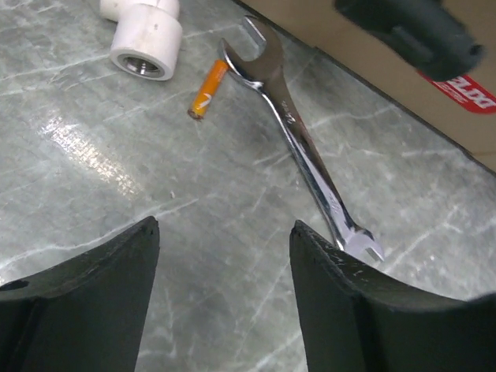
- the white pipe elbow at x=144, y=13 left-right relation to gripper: left
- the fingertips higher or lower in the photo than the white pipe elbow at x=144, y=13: lower
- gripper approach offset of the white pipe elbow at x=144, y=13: 112 mm
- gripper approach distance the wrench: 137 mm
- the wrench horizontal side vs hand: right
